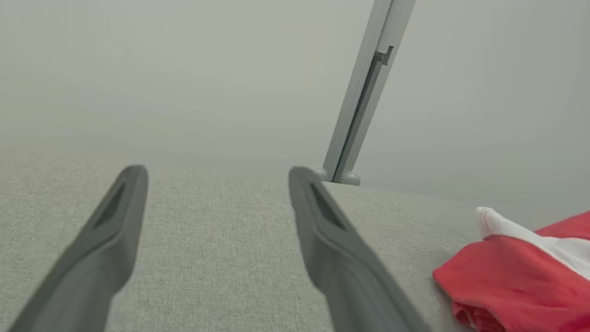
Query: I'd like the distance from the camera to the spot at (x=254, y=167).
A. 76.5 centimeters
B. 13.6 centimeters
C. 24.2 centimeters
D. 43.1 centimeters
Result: A. 76.5 centimeters
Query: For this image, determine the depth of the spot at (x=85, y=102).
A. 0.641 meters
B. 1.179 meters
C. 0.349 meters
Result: A. 0.641 meters
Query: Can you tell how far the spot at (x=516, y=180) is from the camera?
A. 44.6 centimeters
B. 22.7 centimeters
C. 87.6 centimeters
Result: C. 87.6 centimeters
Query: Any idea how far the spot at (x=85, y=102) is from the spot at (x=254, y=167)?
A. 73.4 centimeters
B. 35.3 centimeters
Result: B. 35.3 centimeters
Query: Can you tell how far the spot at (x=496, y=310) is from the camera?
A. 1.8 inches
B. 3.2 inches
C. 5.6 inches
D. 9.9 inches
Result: D. 9.9 inches
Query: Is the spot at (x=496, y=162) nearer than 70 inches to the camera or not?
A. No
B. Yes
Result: B. Yes
